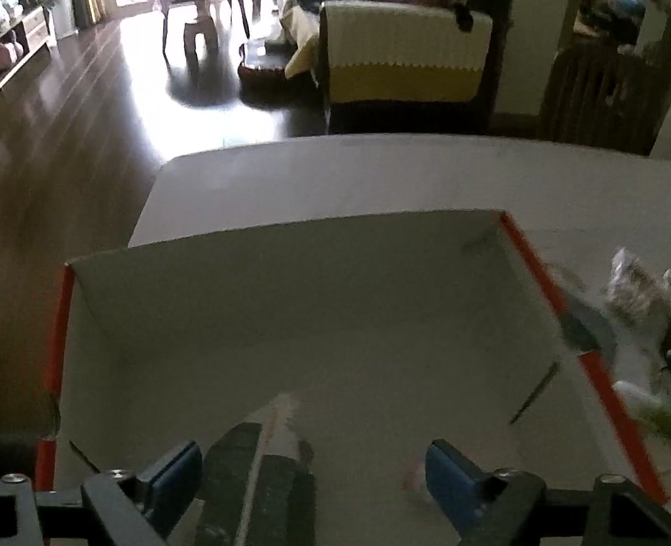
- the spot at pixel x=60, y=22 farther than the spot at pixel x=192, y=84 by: 33.8 inches.
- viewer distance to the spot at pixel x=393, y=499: 10.2 inches.
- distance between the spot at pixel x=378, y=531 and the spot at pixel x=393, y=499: 0.9 inches.
